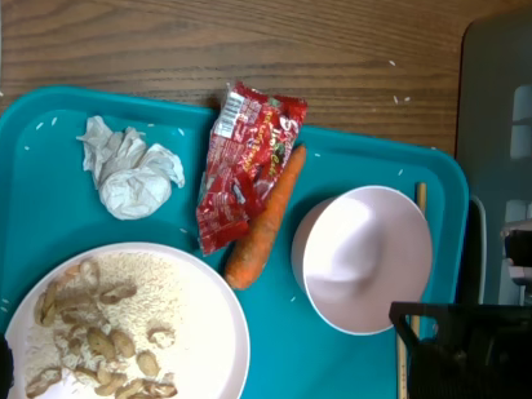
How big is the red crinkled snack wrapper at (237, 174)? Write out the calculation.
Real span ≈ 12.6 cm
Edge pixels: (207, 253), (269, 95)
Span in the image = sqrt((269 - 207)^2 + (253 - 95)^2) = 170 px
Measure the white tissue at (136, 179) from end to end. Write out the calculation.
Real span ≈ 7.4 cm
Edge pixels: (82, 144), (166, 199)
Span in the image = sqrt((166 - 82)^2 + (199 - 144)^2) = 100 px
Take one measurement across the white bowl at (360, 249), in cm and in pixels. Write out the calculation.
Real span ≈ 11.8 cm
Edge pixels: (307, 295), (425, 220)
Span in the image = sqrt((425 - 307)^2 + (295 - 220)^2) = 140 px
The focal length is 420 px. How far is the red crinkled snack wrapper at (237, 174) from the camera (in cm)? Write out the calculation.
Depth = focal length * real span / span in the image = 420 * 12.6 / 170 = 31.1 cm
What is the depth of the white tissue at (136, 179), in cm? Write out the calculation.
Depth = focal length * real span / span in the image = 420 * 7.4 / 100 = 31.1 cm
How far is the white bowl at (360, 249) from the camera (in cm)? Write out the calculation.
Depth = focal length * real span / span in the image = 420 * 11.8 / 140 = 35.4 cm
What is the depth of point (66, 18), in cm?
30.9
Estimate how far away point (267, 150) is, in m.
0.326
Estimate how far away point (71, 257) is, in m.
0.317
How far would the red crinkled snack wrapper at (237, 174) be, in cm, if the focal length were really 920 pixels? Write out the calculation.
Depth = focal length * real span / span in the image = 920 * 12.6 / 170 = 68.2 cm
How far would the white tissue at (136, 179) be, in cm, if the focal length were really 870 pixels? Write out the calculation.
Depth = focal length * real span / span in the image = 870 * 7.4 / 100 = 64.4 cm
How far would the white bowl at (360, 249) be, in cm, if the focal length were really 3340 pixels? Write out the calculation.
Depth = focal length * real span / span in the image = 3340 * 11.8 / 140 = 281.5 cm
